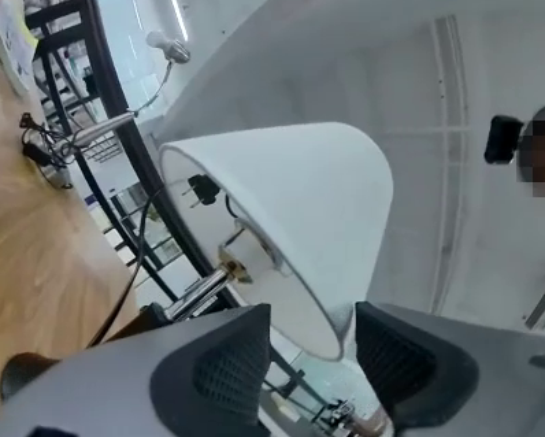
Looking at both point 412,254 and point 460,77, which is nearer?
point 460,77

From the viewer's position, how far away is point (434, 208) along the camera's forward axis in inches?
87.93

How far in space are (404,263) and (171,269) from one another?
7.242 m

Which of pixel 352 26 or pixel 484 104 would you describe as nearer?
pixel 484 104

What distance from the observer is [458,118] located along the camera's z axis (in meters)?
1.427

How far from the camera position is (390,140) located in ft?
7.377

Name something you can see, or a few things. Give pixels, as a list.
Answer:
- shade (275, 214)

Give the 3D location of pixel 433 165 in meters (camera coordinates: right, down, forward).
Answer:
(1.894, -0.626, 1.961)

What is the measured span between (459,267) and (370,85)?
111.92 inches

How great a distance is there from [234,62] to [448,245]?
350.0 centimetres

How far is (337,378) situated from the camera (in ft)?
15.757

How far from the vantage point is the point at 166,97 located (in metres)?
4.710

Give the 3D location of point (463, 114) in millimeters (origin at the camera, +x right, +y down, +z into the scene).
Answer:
(1840, -1019, 1363)

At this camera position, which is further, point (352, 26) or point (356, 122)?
point (356, 122)

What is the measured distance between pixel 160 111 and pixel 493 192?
6542 mm

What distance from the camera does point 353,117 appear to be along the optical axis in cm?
249.5

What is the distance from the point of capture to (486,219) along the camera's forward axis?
168.0 cm

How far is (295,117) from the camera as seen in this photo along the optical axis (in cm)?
331.2
